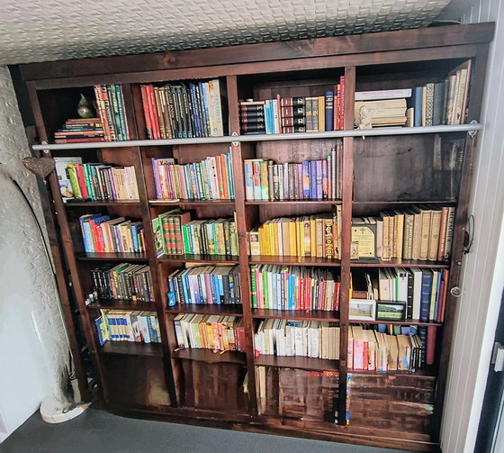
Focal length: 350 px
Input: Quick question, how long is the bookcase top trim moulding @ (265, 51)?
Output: 2.20m.
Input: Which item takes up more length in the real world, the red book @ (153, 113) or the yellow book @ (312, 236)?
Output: The red book.
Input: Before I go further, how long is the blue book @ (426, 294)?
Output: 0.27m.
